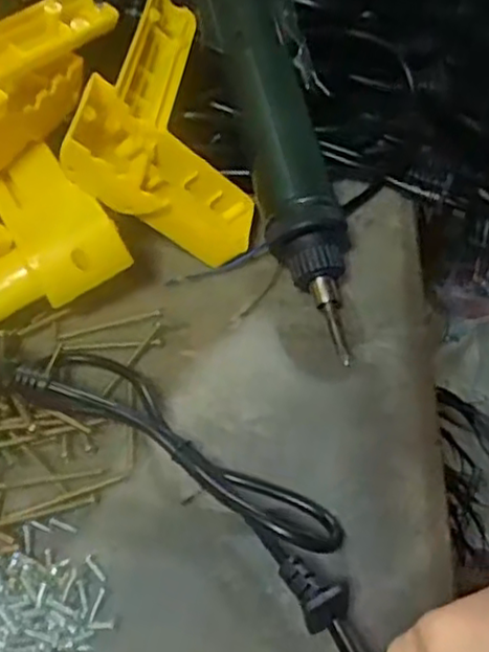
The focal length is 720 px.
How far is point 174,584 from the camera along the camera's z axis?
0.296m

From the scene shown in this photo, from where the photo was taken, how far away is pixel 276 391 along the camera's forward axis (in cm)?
35.7

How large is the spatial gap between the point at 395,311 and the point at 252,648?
0.190m

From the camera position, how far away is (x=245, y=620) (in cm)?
28.4

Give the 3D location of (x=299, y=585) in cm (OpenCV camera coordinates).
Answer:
(2.1, 9.8, 26.7)

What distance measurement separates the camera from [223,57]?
0.414 meters

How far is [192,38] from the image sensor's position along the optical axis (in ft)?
1.394

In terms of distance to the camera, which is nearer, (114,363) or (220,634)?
(220,634)

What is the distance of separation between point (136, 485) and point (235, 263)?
0.475ft

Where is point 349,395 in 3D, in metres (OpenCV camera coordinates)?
(0.051, 0.034, 0.351)

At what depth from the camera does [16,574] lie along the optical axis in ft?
0.970

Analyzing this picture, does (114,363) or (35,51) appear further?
(35,51)

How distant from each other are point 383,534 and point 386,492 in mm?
20

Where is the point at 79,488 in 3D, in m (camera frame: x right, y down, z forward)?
(-0.076, 0.074, 0.325)

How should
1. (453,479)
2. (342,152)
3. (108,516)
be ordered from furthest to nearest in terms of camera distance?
(453,479), (342,152), (108,516)

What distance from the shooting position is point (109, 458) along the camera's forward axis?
13.25 inches

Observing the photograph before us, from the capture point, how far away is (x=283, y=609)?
0.285m

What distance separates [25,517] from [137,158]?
0.655ft

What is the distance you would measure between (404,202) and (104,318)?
19.2cm

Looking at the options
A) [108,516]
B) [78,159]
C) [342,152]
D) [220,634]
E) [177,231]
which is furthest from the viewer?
[342,152]

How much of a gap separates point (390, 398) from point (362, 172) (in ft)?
0.528

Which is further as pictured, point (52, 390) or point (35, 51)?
point (35, 51)

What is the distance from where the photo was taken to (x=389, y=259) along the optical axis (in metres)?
0.412
